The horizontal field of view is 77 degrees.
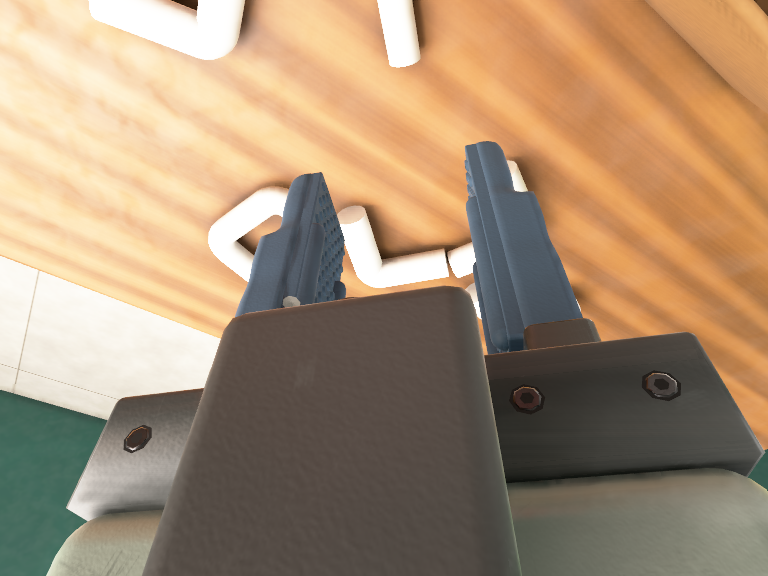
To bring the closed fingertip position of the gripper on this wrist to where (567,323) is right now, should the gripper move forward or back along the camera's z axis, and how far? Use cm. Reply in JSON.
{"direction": "back", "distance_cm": 7.0}

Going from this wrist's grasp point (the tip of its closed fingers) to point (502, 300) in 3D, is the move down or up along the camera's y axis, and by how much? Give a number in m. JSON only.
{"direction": "down", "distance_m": 0.032}

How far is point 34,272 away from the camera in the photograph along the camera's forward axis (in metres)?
1.51

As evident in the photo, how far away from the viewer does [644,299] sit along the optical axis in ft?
1.81

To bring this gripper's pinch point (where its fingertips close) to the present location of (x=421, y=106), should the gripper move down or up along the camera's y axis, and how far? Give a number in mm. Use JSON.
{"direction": "up", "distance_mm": 121}

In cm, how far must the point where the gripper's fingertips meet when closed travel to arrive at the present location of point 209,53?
26.9

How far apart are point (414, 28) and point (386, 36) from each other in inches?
0.81

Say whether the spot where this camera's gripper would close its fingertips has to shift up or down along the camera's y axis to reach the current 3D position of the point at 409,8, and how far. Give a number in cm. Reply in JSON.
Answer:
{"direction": "up", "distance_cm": 16.3}

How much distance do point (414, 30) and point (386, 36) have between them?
0.067 feet

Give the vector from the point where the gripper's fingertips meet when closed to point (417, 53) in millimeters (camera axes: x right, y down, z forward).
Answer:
(19, -142, 197)

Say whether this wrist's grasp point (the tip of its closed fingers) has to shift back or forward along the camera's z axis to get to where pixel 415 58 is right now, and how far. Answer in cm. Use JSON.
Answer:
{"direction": "forward", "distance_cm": 19.7}

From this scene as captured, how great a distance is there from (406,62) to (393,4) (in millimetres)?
39

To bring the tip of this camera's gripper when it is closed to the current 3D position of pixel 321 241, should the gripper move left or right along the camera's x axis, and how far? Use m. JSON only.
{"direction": "left", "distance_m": 0.022}

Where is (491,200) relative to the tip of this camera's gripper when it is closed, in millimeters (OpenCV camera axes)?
(21, 8, -37)

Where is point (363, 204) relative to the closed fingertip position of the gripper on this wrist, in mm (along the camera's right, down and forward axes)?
(-25, -51, 311)

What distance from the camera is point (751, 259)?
1.668 ft

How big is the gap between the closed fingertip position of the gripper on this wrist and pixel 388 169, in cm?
29.5

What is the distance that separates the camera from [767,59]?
17.8cm

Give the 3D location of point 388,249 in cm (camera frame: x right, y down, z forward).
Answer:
(0.5, -4.1, 50.5)

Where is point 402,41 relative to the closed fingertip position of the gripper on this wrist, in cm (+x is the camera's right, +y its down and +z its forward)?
(0.8, -14.6, 18.6)
